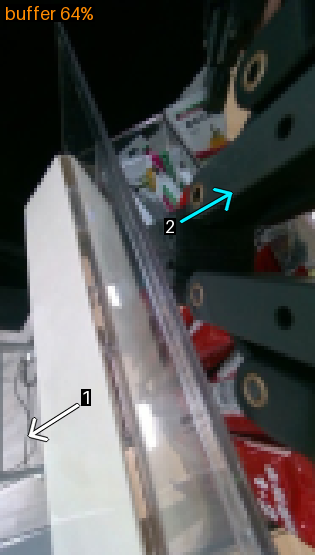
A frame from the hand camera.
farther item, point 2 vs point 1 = Point 1
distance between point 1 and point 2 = 223.3 cm
